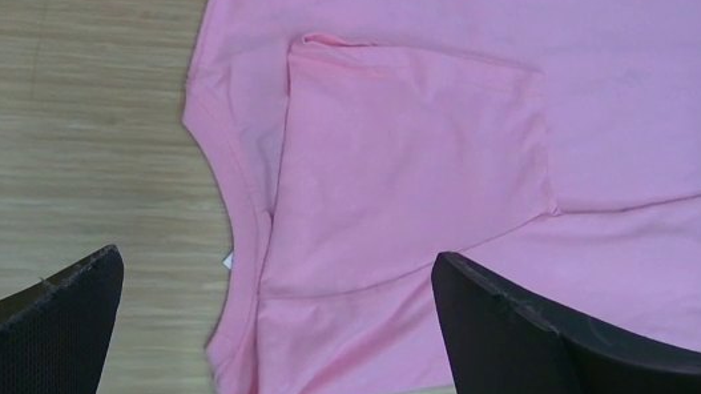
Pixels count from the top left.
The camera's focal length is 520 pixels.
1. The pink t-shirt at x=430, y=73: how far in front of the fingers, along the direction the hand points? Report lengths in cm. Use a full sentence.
Along where the gripper points, the separation between its tips and the pink t-shirt at x=430, y=73 is 21.0cm.
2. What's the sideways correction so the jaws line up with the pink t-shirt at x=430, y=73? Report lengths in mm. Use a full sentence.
Centering the tool tip on the pink t-shirt at x=430, y=73 calls for a sideways translation of 98mm right.
